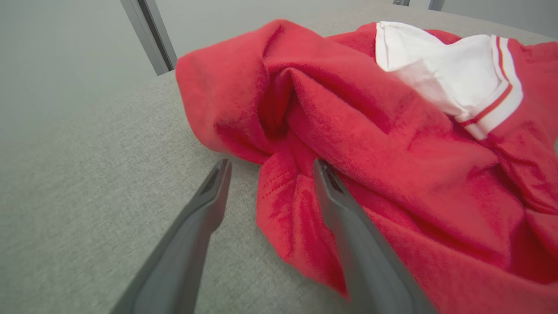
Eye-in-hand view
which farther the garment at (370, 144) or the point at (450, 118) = The point at (450, 118).
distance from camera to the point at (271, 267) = 4.0 inches.
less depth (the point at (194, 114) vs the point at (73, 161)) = The point at (194, 114).
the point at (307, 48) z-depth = 4.5 inches.
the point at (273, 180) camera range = 4.5 inches.
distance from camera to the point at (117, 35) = 16.9 inches.
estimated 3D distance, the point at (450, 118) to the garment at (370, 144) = 3.7 inches.
